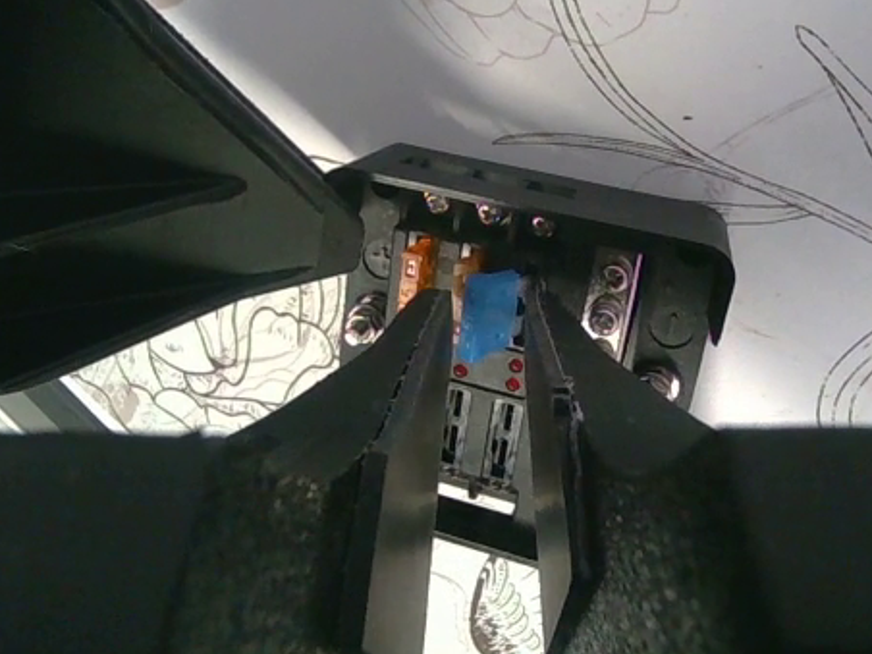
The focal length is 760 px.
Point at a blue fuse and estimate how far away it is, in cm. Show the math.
Pixel: (489, 299)
Edge pixels: (484, 357), (495, 275)
Span in the image = √((495 - 484)² + (357 - 275)²) = 83 px
True span ≈ 1.7 cm
Depth = focal length × true span / span in the image = 760 × 1.7 / 83 = 15.6 cm
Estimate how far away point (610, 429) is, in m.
0.080
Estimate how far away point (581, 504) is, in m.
0.068
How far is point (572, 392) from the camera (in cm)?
9.2
